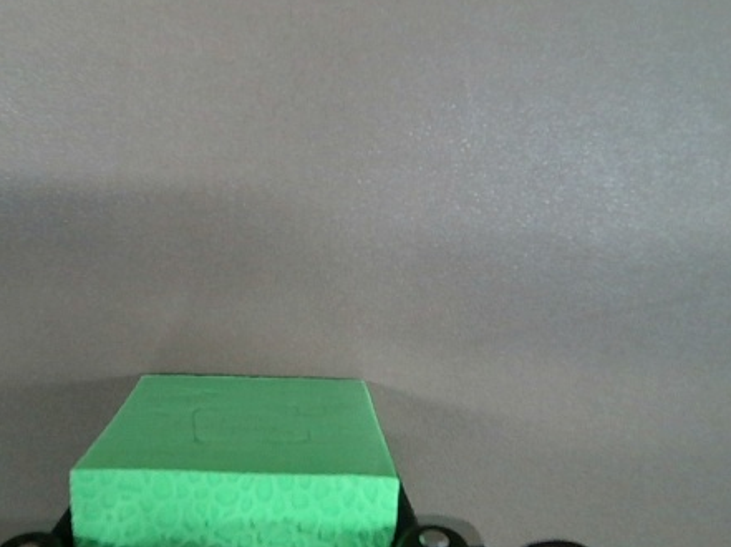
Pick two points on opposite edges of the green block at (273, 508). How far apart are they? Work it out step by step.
Physical size ≈ 5.7 cm
Edge pixels: (72, 508), (395, 508)
Size in the image = 395 - 72 = 323 px
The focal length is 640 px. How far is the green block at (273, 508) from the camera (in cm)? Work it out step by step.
Distance = focal length · physical size / size in the image = 640 · 5.7 / 323 = 11.3 cm
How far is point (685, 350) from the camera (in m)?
0.173
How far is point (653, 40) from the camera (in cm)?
16.7
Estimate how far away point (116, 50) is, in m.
0.168
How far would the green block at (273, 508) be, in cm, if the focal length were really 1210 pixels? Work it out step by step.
Distance = focal length · physical size / size in the image = 1210 · 5.7 / 323 = 21.4 cm
